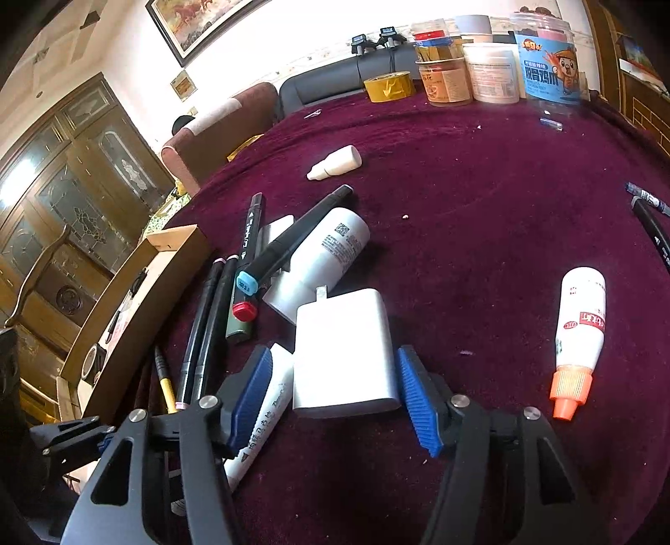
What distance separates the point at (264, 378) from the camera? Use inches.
Approximately 4.0 inches.
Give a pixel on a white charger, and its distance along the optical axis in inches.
(343, 352), 4.3 inches
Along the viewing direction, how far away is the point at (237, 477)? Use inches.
Approximately 4.1 inches.
